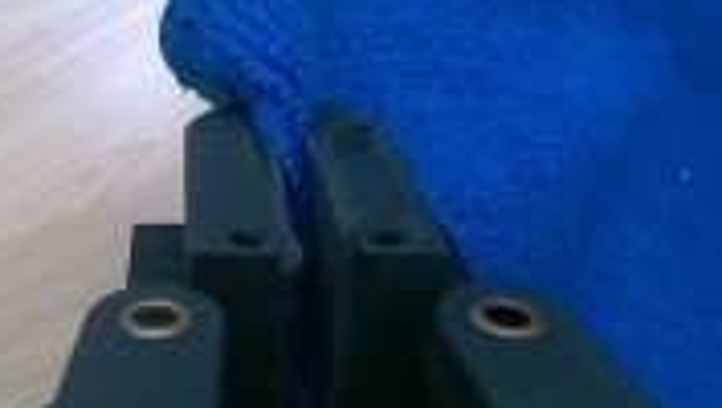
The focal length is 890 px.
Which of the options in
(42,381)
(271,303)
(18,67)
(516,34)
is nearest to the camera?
(271,303)

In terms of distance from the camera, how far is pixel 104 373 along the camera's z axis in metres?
0.063

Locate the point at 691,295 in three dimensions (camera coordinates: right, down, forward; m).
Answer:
(0.061, 0.017, 0.186)

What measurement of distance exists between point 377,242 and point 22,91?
1.029 ft

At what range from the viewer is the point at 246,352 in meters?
0.081

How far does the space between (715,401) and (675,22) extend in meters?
0.073

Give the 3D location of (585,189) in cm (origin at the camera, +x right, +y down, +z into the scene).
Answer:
(3.9, -0.3, 17.0)

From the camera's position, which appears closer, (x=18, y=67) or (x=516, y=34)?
(x=516, y=34)

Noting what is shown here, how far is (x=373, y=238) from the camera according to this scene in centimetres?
8.2

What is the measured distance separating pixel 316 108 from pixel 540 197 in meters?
0.057

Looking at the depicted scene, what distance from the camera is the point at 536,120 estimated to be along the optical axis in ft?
0.518

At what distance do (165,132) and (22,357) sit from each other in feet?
0.373

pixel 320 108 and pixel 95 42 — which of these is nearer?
pixel 320 108

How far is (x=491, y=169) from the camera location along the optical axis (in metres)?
0.151

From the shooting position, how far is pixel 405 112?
5.46 inches

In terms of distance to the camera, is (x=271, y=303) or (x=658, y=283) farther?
(x=658, y=283)

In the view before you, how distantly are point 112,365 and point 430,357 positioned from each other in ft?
0.084

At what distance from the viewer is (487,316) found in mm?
75

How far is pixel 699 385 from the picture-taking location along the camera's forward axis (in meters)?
0.188

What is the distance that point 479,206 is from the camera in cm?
14.9

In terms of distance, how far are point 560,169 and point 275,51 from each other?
6.6 centimetres

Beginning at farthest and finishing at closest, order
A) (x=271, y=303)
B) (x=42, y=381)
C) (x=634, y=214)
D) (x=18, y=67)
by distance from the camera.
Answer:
(x=18, y=67)
(x=42, y=381)
(x=634, y=214)
(x=271, y=303)

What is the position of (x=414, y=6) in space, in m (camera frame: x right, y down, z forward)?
(0.008, -0.031, 0.138)
